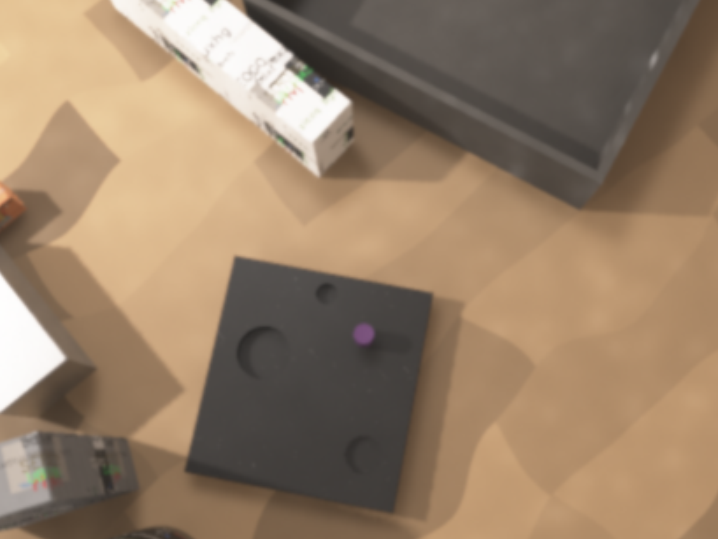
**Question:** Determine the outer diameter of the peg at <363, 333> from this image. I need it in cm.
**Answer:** About 1.0 centimeters

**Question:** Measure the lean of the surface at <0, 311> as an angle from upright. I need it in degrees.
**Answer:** About 90 degrees

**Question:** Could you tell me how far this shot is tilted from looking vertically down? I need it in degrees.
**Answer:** About 13 degrees

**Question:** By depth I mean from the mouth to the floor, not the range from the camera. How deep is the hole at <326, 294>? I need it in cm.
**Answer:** About 0.4 centimeters

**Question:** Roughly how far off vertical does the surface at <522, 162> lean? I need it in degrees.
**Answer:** About 0 degrees

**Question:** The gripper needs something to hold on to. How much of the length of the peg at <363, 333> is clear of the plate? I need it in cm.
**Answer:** About 1.5 centimeters

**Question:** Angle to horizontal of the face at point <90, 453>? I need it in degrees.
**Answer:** About 90 degrees

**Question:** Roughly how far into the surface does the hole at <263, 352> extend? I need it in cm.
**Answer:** About 0.5 centimeters

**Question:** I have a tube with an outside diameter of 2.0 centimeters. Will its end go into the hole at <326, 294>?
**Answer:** No

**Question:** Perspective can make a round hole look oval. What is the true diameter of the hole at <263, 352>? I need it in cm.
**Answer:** About 2.8 centimeters

